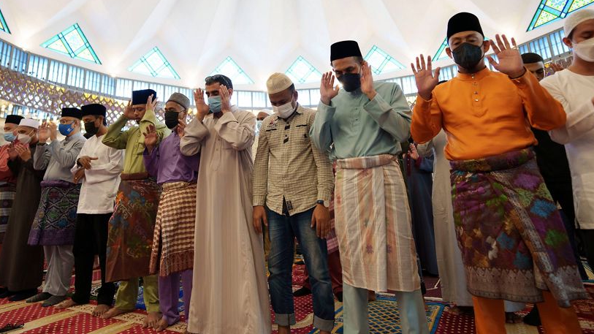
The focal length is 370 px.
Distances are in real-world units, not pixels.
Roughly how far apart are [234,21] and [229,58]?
6.51 ft

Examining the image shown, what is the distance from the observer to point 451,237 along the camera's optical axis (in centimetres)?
254

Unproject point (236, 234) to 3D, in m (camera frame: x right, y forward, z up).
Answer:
(-0.37, 2.16, -0.38)

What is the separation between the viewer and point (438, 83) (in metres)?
1.90

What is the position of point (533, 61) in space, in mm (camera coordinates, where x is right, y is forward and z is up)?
(1592, 2635, 735)

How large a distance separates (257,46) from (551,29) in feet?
41.6

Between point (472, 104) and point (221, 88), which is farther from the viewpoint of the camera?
point (221, 88)

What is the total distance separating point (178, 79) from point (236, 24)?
416cm

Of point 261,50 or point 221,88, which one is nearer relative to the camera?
point 221,88

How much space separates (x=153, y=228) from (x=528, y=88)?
2.31 m

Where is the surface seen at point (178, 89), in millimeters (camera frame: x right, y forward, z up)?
(-6114, 18014, 3992)

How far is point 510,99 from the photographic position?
5.01 feet

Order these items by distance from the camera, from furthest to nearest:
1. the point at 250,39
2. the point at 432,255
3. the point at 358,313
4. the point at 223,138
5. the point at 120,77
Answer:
the point at 250,39
the point at 120,77
the point at 432,255
the point at 223,138
the point at 358,313

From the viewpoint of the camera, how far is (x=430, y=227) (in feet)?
12.3

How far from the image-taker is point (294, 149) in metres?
2.03

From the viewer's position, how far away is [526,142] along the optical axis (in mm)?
1523

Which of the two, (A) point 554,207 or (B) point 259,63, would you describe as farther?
(B) point 259,63

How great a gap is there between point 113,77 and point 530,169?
17741 mm

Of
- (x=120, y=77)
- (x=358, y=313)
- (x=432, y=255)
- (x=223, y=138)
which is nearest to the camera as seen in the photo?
(x=358, y=313)

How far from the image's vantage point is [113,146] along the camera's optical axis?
2.65 m

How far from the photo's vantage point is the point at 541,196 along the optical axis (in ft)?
4.84

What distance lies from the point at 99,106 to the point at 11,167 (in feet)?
3.44

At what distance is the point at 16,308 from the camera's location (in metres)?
2.69
